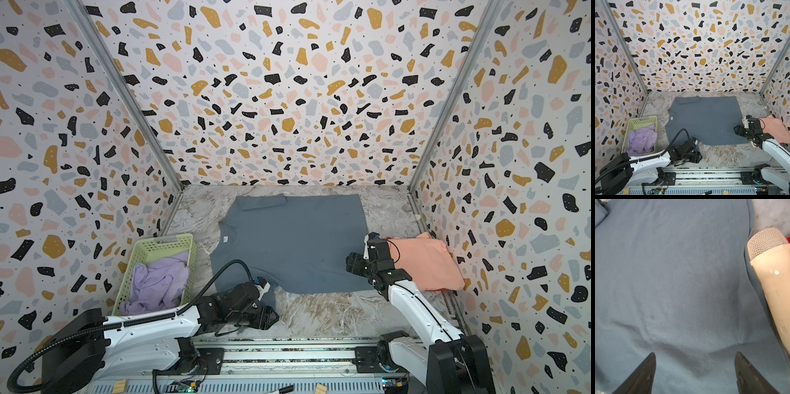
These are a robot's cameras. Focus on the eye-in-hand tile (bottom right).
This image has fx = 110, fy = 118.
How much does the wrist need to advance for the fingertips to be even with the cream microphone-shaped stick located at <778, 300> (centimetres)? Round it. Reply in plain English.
4 centimeters.

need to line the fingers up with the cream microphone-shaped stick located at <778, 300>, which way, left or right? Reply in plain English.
Right.

